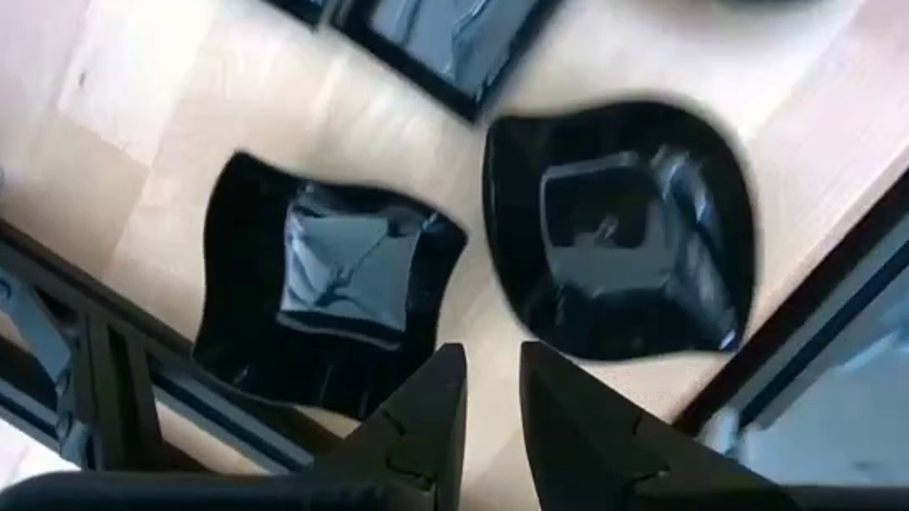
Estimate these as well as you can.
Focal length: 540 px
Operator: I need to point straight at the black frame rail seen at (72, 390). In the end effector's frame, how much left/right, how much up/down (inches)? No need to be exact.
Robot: The gripper should go 5 in left and 2 in down.
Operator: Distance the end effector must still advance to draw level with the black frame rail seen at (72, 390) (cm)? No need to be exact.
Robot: Around 7 cm to go.
